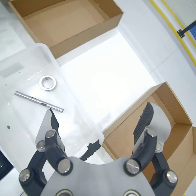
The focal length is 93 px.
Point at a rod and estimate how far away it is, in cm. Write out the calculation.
Position in the image: (39, 101)
Endpoints: (14, 92), (63, 111)
Span in pixels = sqrt((63 - 14)**2 + (111 - 92)**2) = 53 px
Physical span ~ 15.4 cm
Distance from the camera = focal length * physical span / span in pixels = 93 * 15.4 / 53 = 27.0 cm
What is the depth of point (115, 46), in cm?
38.4
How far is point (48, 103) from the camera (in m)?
0.293
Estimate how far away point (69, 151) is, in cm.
29.1
